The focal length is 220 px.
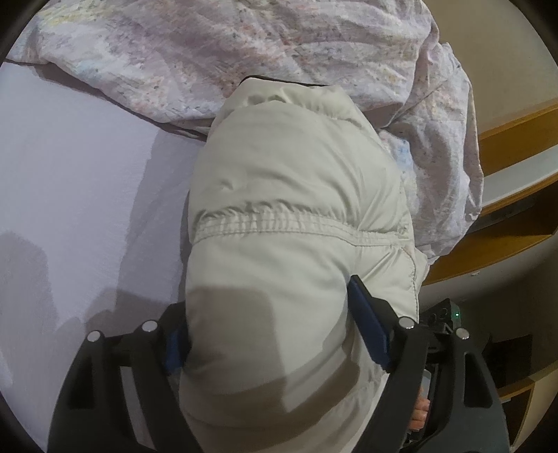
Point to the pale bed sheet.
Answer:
(76,174)

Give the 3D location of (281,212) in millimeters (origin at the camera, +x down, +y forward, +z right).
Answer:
(-6, 88, 1)

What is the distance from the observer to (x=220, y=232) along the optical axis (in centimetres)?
8.6

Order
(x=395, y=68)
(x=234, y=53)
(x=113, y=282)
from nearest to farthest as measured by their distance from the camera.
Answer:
(x=113, y=282) → (x=234, y=53) → (x=395, y=68)

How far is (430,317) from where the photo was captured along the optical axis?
0.271 meters

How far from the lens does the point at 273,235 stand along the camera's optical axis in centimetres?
8.5

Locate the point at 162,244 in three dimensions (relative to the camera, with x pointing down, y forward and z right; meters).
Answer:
(0.012, 0.134, -0.081)

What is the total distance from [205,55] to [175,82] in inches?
1.34

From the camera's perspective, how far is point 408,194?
304mm

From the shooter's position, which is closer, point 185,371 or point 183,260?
point 185,371

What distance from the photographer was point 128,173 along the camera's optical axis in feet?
0.411

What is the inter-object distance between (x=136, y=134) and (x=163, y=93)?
4.1cm

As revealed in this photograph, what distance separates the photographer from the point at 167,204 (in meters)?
0.145

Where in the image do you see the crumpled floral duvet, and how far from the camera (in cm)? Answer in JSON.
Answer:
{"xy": [244, 51], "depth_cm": 13.0}

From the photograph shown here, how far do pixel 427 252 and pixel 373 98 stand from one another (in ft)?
1.369

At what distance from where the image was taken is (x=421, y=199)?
32.4 centimetres

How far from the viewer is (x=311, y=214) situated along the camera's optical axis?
3.64 inches

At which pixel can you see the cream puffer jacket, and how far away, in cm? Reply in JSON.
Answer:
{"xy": [293, 195], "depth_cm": 9.0}

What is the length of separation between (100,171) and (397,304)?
0.227m

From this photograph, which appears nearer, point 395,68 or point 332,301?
point 332,301
